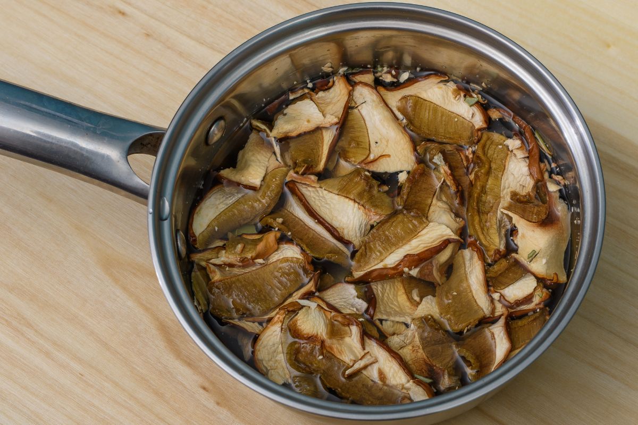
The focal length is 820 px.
From this vantage point, how far off is the mushroom cap piece near [335, 356] (centimeters)?
~28.1 centimetres.
the depth at point [268, 181] (centimeters)?
~30.3 centimetres.
Please verify whether the lens is less than 21 centimetres from point [268, 191].
No.
Please determine how far apart the mushroom cap piece near [335, 356] and point [268, 191] are. Use centimeters.
~6.6 centimetres.
How far does point [409, 326] lie from the point of view of this shot (centimeters)?
~29.1 centimetres.
Camera-to-point [478, 135] range (centimeters)?
~30.7 centimetres.
